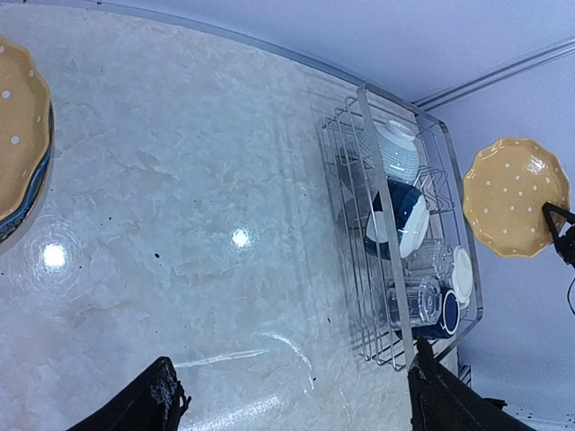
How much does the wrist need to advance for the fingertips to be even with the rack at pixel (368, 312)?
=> 0.295 meters
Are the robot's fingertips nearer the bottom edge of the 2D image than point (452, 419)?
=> no
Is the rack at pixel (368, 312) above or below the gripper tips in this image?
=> above
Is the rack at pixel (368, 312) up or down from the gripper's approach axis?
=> down
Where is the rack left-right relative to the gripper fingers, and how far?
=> 0.126 meters right
